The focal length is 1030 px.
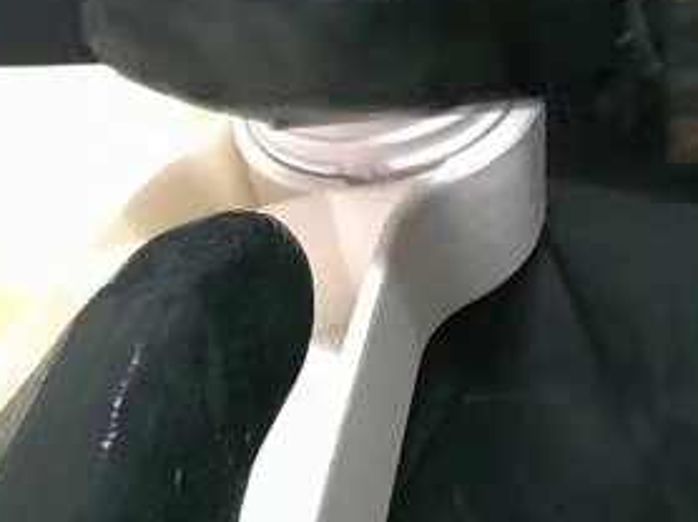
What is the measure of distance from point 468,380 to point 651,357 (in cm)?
3.0

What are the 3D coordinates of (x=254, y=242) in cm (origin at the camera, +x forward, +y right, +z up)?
(9.4, -0.8, 0.2)

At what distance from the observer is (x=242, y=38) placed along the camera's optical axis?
113 millimetres

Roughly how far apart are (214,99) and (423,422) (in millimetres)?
67

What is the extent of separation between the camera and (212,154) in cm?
17.2

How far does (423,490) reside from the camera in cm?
15.8

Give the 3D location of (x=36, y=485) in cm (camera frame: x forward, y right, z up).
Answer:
(6.3, -1.8, -1.3)

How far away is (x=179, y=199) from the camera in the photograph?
0.564 ft

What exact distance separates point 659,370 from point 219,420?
0.340ft

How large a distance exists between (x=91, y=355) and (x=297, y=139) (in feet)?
0.271

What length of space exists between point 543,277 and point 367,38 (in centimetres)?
8.6

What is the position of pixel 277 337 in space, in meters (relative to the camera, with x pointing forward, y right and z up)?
(0.096, -0.006, -0.007)

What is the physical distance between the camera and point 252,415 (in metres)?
0.088

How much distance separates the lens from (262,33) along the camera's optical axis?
0.110 m

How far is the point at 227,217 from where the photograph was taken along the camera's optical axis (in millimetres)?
98

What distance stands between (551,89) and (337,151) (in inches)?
1.90

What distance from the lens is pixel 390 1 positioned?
10.0 cm

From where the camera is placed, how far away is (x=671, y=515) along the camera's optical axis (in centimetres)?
14.6
